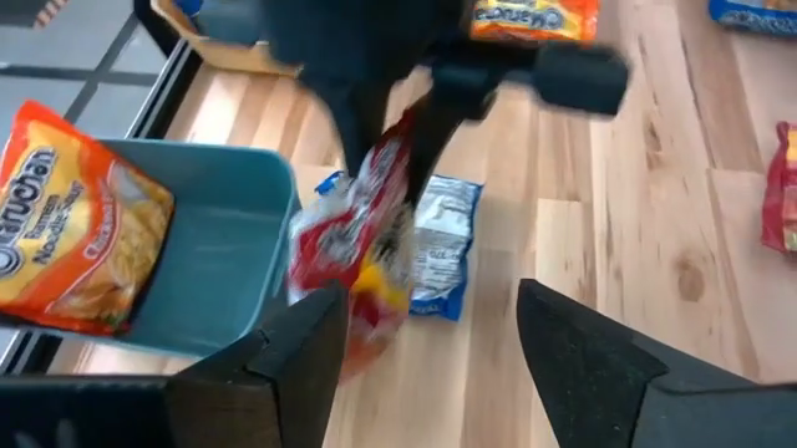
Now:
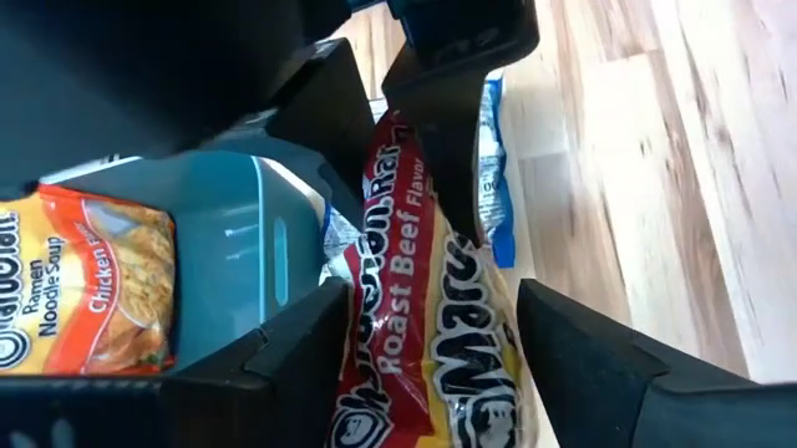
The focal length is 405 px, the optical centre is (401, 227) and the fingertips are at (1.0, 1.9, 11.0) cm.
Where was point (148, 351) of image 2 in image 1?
[111, 310]
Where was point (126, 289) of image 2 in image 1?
[118, 247]
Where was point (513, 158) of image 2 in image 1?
[476, 245]
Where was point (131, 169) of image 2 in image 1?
[156, 150]
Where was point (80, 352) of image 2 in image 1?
[58, 288]
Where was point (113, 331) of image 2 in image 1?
[94, 280]
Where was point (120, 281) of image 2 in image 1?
[115, 239]
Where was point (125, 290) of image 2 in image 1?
[117, 248]
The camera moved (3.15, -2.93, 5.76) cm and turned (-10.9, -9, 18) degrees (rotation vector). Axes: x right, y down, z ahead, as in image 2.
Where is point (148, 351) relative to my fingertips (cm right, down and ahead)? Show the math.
Same point in image 1: (111, 310)
Lens distortion: small
Corrected for the turn = (111, 310) rotated by (10.9, 9, -18) degrees = (228, 295)
Disparity in x = 228 - 148 = 80 px
Pixels from centre = 228 - 401 = -173 px
Depth = (focal length × move right - pixels from centre × move ahead) / disparity = (405 × 3.15 - (-173) × 5.76) / 80 = (1275.75 - (-996.48)) / 80 = 2272.23 / 80 = 28.4 cm
Right of the camera ≈ -17.9 cm
Down from the camera ≈ 8.9 cm
Offset = (right, down, depth) - fingertips = (-17.9, 8.9, 28.4) - (1.0, 1.9, 11.0) = (-18.9, 7.0, 17.4) cm
Would the fingertips close on that exact spot? no
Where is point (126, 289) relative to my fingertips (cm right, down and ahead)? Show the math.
Same point in image 1: (118, 247)
Lens distortion: small
Corrected for the turn = (118, 247) rotated by (10.9, 9, -18) degrees = (212, 242)
Disparity in x = 212 - 126 = 86 px
Pixels from centre = 212 - 401 = -189 px
Depth = (focal length × move right - pixels from centre × move ahead) / disparity = (405 × 3.15 - (-189) × 5.76) / 86 = (1275.75 - (-1088.64)) / 86 = 2364.39 / 86 = 27.5 cm
Right of the camera ≈ -18.9 cm
Down from the camera ≈ 4.3 cm
Offset = (right, down, depth) - fingertips = (-18.9, 4.3, 27.5) - (1.0, 1.9, 11.0) = (-19.9, 2.4, 16.5) cm
Would the fingertips close on that exact spot? no
